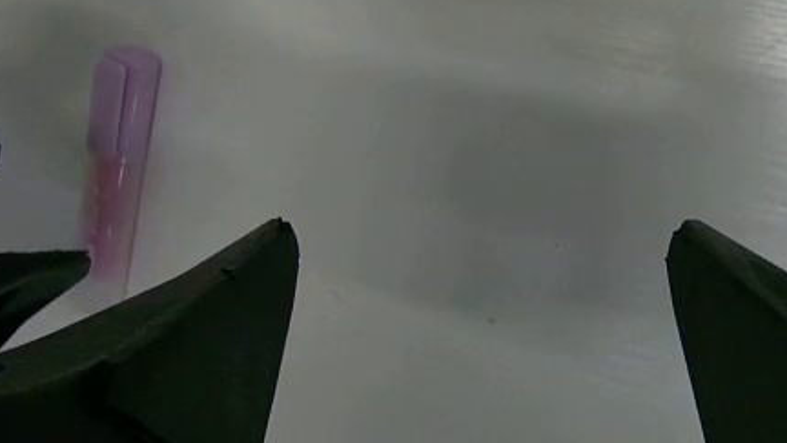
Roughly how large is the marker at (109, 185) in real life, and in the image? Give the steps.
Physical size ~ 10.2 cm
Endpoints: (95, 279), (131, 47)
Apparent size = sqrt((131 - 95)**2 + (279 - 47)**2) = 235 px
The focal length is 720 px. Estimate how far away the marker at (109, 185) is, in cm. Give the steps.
Depth = focal length * physical size / apparent size = 720 * 10.2 / 235 = 31.3 cm
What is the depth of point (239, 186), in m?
0.290
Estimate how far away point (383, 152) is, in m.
0.271
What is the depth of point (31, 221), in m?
0.323
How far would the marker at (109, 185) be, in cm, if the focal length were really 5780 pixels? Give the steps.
Depth = focal length * physical size / apparent size = 5780 * 10.2 / 235 = 250.9 cm
